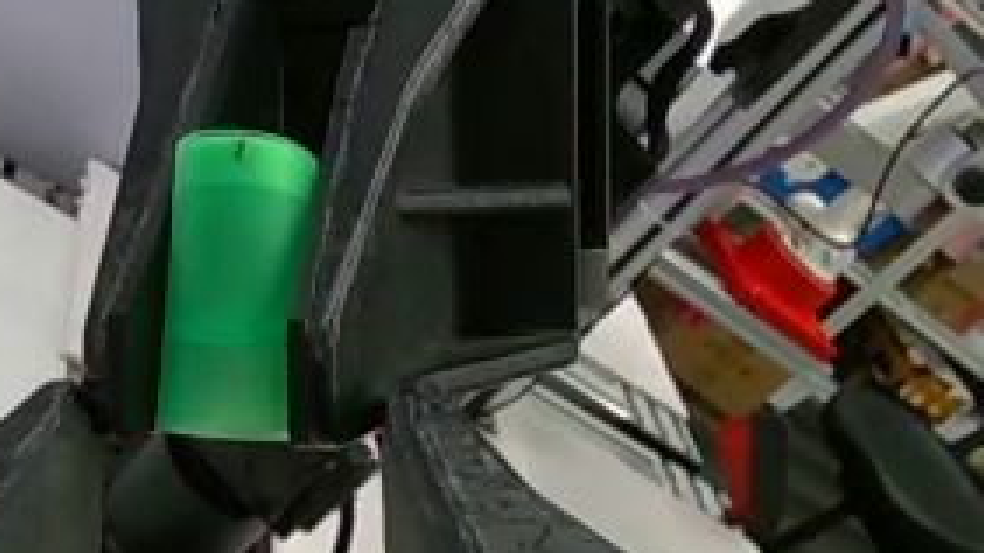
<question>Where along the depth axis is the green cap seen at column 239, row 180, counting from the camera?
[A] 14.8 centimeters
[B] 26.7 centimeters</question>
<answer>A</answer>
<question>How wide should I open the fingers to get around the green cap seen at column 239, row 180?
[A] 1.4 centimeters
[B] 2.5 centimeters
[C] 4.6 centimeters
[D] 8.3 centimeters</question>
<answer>A</answer>
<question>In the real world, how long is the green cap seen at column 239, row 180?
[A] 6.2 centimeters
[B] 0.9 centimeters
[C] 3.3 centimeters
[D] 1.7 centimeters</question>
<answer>C</answer>
